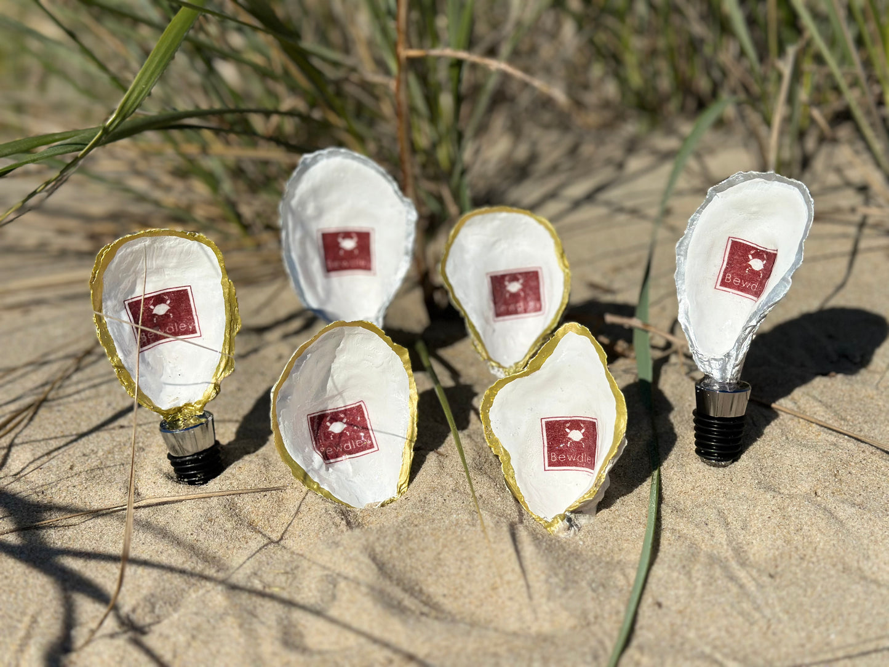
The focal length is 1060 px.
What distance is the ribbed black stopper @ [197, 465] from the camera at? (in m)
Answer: Around 0.447 m.
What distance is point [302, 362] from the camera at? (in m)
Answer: Around 0.436 m.
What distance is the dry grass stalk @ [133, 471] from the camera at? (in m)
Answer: Around 0.416 m.
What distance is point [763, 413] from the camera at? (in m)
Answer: Around 0.478 m.
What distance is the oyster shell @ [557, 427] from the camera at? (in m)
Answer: Around 0.437 m.
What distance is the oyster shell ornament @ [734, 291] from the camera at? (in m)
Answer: Around 0.447 m.
